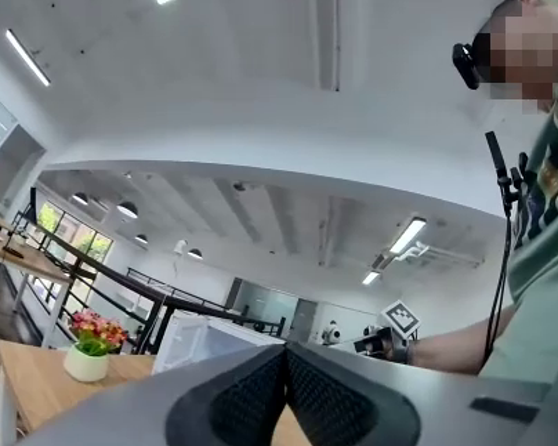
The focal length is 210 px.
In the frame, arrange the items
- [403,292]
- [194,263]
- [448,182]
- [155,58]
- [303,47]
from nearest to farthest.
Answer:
[448,182], [303,47], [155,58], [403,292], [194,263]

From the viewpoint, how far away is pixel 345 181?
1.452m

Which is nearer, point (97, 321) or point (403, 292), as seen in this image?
point (97, 321)

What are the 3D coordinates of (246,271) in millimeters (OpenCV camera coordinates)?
(-1025, 1522, 6408)

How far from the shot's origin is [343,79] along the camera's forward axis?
6.234ft

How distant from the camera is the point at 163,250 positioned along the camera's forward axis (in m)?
6.213

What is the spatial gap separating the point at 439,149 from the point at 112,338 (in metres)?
2.317

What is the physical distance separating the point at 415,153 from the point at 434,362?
1.685 m

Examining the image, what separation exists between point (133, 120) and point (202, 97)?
1281mm

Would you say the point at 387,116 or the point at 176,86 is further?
the point at 176,86

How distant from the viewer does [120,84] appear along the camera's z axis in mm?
2884

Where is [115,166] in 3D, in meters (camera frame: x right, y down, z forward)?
(-2.173, -0.788, 2.350)

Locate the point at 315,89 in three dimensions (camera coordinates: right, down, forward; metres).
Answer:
(0.402, -1.502, 2.120)

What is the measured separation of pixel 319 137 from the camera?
1.744 meters

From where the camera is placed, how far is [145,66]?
2542mm

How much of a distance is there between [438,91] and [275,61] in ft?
5.883

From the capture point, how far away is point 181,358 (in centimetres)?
72.9

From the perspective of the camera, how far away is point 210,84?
2628 mm

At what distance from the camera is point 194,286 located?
6.180 m

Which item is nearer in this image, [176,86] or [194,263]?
[176,86]

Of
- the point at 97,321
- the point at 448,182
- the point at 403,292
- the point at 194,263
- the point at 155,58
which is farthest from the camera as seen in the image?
the point at 194,263

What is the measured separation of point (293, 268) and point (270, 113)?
16.272 feet

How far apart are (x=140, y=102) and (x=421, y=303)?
7.153 meters
